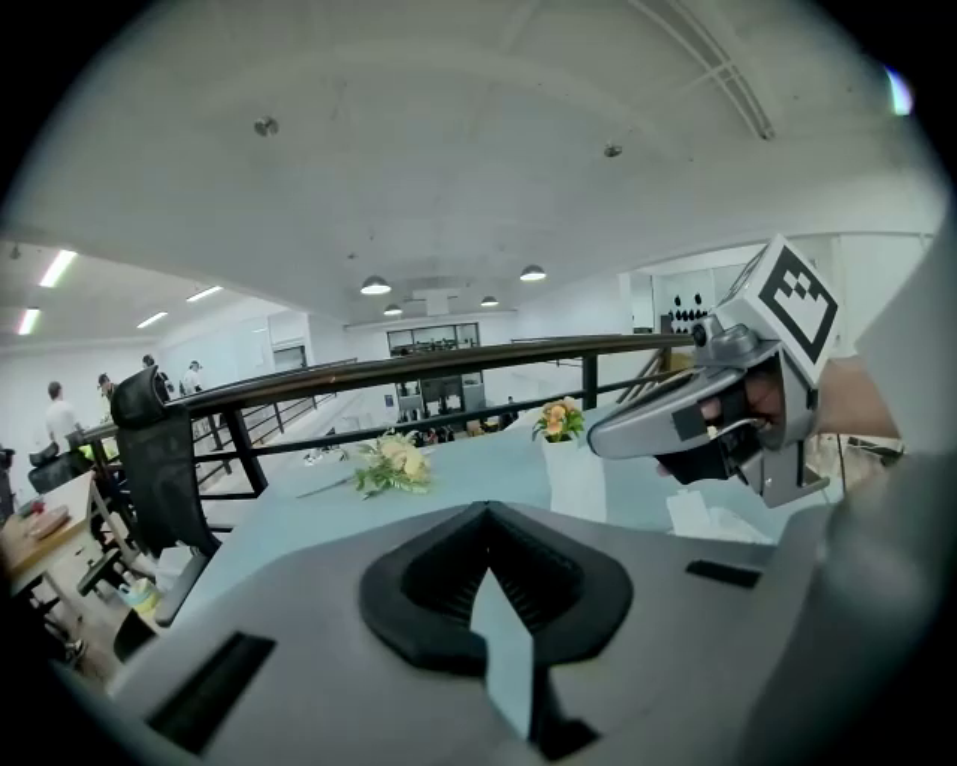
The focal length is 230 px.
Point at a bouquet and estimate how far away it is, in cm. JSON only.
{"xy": [562, 421], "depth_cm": 44.6}
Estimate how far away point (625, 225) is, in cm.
273.3
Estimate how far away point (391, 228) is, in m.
3.269
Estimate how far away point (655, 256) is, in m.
2.690
